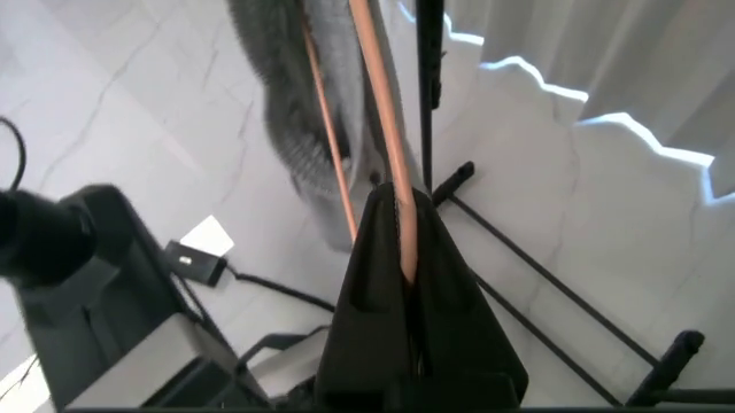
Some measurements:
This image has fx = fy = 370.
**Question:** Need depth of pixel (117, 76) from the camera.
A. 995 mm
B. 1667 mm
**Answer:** B

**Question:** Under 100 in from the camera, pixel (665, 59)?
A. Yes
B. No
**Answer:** A

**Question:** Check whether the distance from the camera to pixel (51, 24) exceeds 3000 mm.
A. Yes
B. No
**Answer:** B

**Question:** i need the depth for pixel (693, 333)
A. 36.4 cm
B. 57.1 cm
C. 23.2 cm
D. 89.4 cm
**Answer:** D

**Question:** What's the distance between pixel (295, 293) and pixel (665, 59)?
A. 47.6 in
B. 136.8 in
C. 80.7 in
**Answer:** A

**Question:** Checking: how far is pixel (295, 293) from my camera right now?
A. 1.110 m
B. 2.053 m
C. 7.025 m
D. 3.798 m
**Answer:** A

